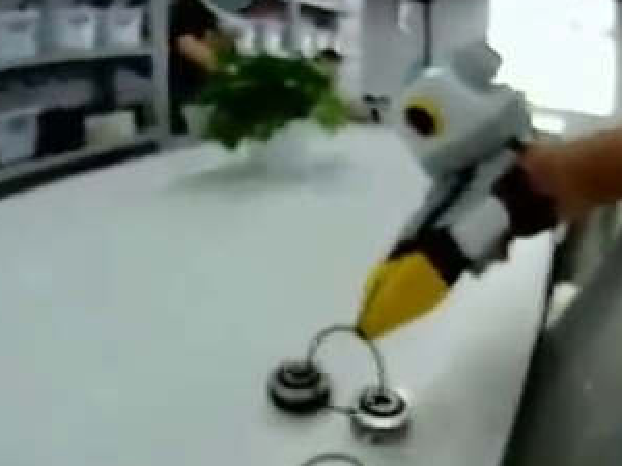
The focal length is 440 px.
- Would a 9 cm slot accommodate the small metal wheel near 299,386 widthwise?
- Yes.
- Which one's nearer, the small metal wheel near 299,386 or the green plant? Reply in plain English.
- The small metal wheel is in front.
